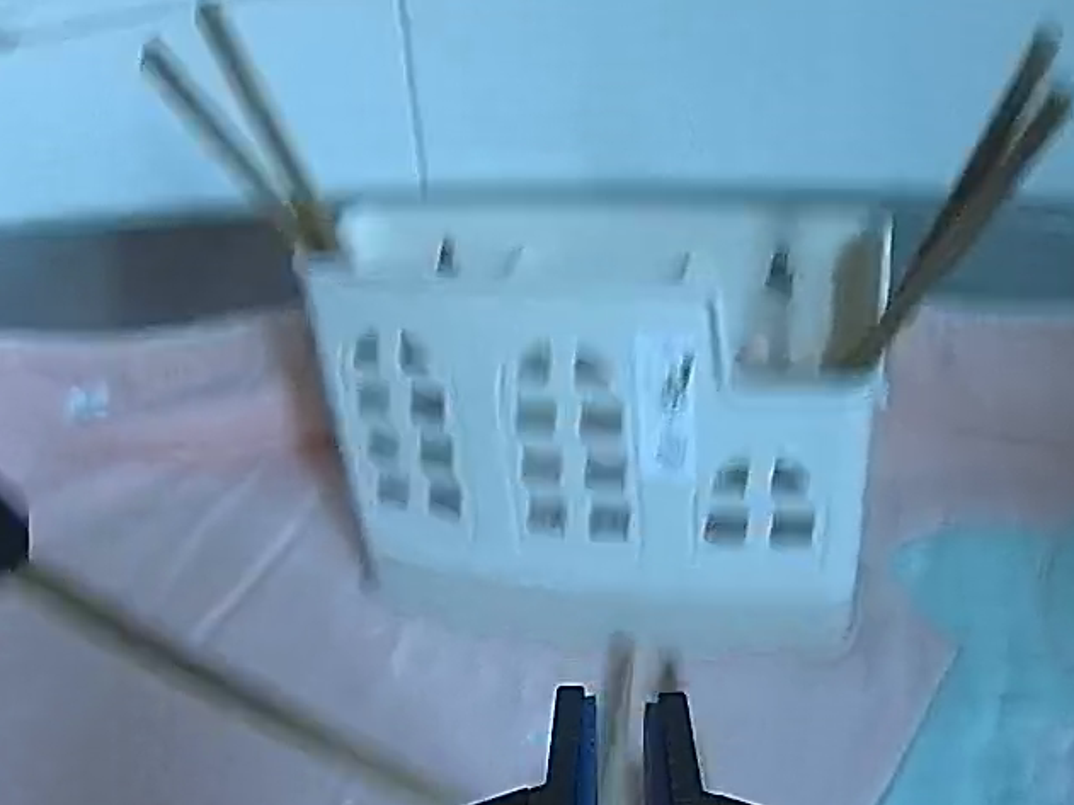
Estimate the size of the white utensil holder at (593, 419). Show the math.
True size ≈ 18.6 cm
Opposite edges: (336, 428), (872, 428)
Size in the image = 872 − 336 = 536 px
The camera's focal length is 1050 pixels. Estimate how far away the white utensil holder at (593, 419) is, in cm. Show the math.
Depth = focal length × true size ÷ size in the image = 1050 × 18.6 ÷ 536 = 36.4 cm
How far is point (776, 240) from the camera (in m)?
0.350
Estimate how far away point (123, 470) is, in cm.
49.5
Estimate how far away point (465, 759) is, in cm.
33.3
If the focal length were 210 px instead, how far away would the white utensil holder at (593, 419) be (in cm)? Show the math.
Depth = focal length × true size ÷ size in the image = 210 × 18.6 ÷ 536 = 7.3 cm
